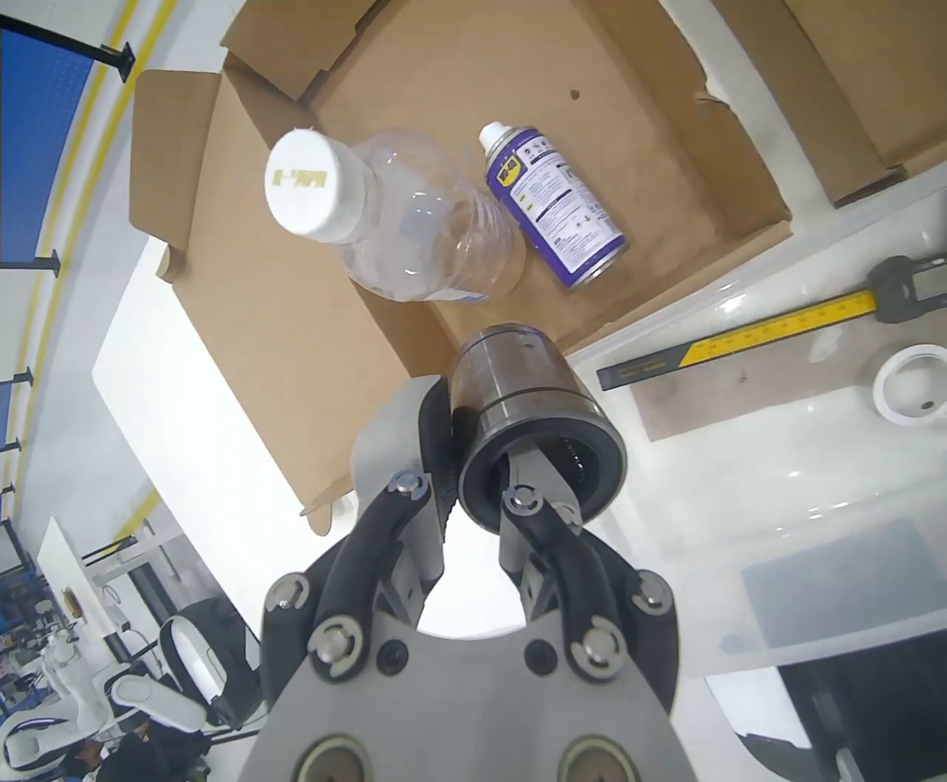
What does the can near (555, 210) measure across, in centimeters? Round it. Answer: about 4 cm
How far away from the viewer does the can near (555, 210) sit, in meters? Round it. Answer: about 0.20 m
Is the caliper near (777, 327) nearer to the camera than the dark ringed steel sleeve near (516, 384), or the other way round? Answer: the dark ringed steel sleeve
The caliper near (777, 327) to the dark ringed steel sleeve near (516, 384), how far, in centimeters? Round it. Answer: about 19 cm
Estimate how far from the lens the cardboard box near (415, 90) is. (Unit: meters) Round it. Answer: about 0.25 m
